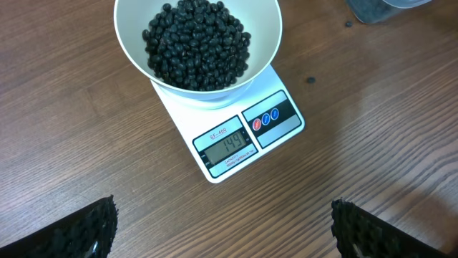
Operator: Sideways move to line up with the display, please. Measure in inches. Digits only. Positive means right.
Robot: 0.2
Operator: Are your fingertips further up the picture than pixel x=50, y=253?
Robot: yes
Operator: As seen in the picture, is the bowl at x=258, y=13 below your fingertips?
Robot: no
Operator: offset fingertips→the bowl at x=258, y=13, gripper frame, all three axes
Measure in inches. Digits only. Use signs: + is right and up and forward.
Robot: [1.4, 2.9, 9.3]
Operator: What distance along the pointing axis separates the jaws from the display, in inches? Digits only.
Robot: 7.3
